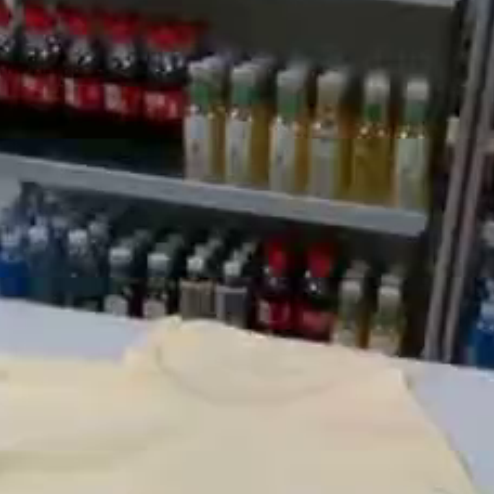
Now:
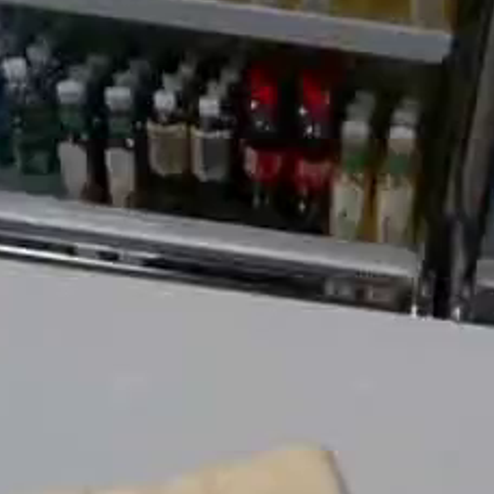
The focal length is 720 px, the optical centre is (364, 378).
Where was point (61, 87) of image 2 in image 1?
[114, 252]
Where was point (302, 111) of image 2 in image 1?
[307, 274]
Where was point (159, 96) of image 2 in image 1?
[191, 260]
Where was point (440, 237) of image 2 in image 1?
hidden
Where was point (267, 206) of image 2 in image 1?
hidden
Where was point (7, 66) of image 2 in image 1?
[72, 236]
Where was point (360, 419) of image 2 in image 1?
[337, 400]
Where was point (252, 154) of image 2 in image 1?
[265, 306]
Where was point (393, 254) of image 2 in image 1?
hidden
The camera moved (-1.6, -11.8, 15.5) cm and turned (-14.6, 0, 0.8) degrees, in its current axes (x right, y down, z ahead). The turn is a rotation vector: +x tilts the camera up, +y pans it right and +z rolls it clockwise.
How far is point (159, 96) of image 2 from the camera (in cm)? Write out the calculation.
Match in image 1: (191, 260)
Lens distortion: small
Corrected for the turn = (191, 260) rotated by (14.6, 0, -0.8) degrees = (174, 62)
Disparity in y = 62 - 96 = -34 px
Pixels from centre = 62 - 378 = -316 px
Depth = (focal length · move down - pixels from centre · move ahead) / disparity = (720 · (-11.8) - (-316) · 15.5) / (-34) = (-8496 - (-4898)) / (-34) = -3598 / (-34) = 105.8 cm
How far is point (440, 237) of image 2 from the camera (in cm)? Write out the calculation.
Match in image 1: hidden, so can't triangulate
Depth by eye ≈ 107.1 cm
